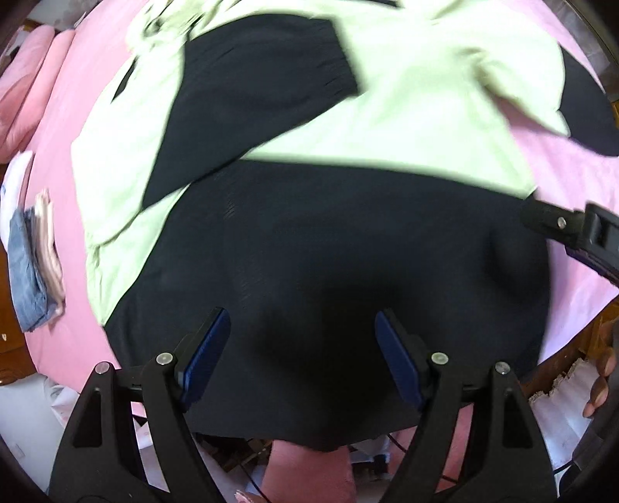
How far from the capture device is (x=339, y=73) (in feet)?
0.587

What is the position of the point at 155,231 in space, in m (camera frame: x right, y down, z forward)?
(-0.170, -0.025, 0.226)

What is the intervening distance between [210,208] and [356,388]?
21.3 cm

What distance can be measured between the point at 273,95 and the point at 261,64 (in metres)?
0.047

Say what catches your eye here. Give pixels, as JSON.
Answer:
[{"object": "pink bed", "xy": [70, 97]}, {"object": "floor", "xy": [23, 418]}]

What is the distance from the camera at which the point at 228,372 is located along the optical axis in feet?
0.671

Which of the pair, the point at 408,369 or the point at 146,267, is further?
the point at 146,267

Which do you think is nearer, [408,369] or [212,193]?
[408,369]

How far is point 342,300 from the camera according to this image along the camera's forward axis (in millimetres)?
187

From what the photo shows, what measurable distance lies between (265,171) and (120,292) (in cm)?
25.3

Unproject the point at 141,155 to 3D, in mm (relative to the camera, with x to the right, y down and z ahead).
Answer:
(-202, -120, 219)

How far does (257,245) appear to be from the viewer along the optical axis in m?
0.203

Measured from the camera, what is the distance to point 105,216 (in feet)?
0.786

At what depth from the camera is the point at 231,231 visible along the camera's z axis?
20.7cm

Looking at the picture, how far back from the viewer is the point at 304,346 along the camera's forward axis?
0.629ft

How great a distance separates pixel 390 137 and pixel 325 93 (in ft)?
0.237

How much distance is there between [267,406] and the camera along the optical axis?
199mm
